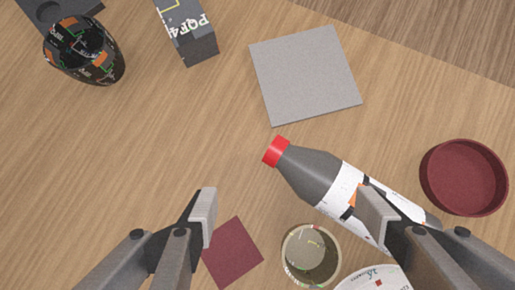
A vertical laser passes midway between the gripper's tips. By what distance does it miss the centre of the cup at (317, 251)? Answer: 5.0 centimetres
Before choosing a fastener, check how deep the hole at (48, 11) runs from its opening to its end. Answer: 0.7 centimetres
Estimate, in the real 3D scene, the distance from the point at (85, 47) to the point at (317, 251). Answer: 32.2 centimetres
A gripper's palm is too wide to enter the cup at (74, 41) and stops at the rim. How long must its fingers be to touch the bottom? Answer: 4.3 centimetres
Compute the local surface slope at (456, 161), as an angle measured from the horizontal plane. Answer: 0°
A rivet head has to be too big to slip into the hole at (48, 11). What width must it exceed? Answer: 3.0 centimetres
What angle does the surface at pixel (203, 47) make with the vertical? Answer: 0°
